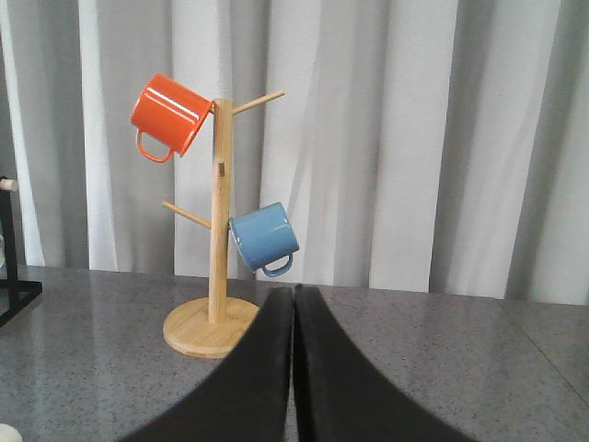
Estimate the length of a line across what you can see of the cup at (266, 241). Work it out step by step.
Physical size ≈ 6.9 cm
Edges: (239, 253), (293, 231)
Size in the image = √((293 − 239)² + (253 − 231)²) = 58 px
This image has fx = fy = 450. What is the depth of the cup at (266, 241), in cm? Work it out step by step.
Distance = focal length × physical size ÷ size in the image = 450 × 6.9 ÷ 58 = 53.5 cm
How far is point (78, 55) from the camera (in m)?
0.670
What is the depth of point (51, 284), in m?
0.670
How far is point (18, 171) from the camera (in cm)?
68.1
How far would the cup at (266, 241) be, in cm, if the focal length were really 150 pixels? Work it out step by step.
Distance = focal length × physical size ÷ size in the image = 150 × 6.9 ÷ 58 = 17.8 cm
